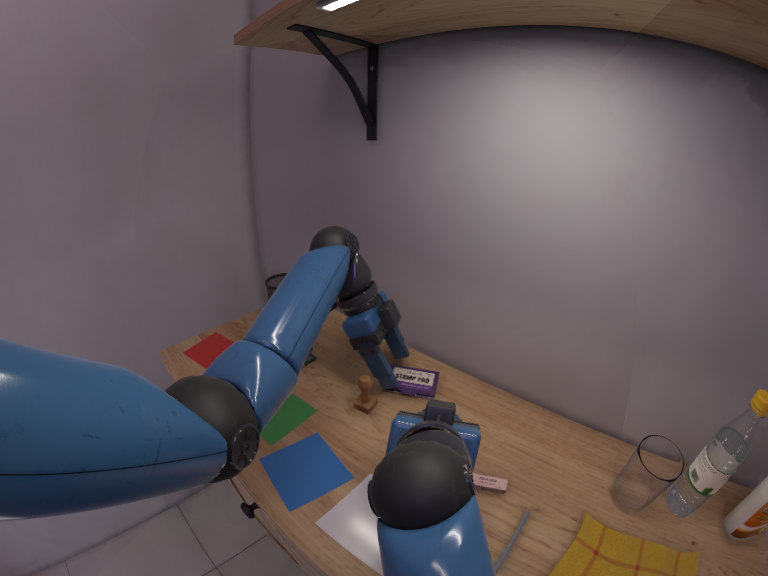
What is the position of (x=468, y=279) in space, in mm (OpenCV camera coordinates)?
(140, -14, 522)

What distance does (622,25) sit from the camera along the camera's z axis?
0.215 metres

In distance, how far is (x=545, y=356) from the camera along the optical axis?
46.6 cm

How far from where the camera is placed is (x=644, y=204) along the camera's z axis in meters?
0.302

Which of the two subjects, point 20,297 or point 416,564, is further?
point 20,297

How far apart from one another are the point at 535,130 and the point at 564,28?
159 millimetres

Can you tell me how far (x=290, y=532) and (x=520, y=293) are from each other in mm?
461

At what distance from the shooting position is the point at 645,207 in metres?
0.302

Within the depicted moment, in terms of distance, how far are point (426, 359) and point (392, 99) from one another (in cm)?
49.1

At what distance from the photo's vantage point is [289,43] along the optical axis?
430 mm

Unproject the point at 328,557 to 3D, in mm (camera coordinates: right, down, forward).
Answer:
(-63, 306, 272)

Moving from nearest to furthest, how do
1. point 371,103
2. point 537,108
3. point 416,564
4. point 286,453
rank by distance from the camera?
point 416,564 → point 537,108 → point 286,453 → point 371,103

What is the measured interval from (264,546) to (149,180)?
1241 mm

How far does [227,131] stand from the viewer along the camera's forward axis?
77.1 cm

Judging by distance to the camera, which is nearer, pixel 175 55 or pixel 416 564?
pixel 416 564

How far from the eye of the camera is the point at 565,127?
1.112ft

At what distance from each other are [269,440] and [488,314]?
1.321 ft

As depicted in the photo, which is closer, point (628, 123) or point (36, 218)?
point (628, 123)

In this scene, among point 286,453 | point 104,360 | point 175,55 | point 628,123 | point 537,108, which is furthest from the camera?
point 104,360

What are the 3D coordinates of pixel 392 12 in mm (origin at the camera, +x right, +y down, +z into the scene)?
(11, -368, 320)

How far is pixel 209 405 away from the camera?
21.0 cm

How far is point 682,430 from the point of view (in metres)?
0.317

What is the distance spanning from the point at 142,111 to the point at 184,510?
140.0 cm
